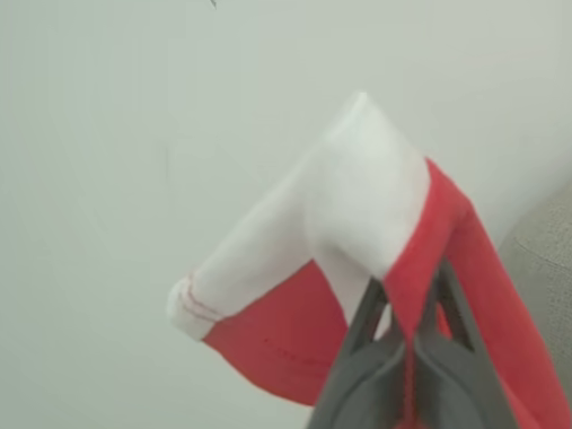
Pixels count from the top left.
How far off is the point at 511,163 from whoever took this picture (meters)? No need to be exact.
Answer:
0.70
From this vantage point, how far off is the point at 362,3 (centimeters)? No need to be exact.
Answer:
56
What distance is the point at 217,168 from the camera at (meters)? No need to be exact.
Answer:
0.53
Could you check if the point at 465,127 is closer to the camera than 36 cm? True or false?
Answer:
False
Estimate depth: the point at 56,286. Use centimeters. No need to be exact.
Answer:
50
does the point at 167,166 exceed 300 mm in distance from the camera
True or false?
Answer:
True
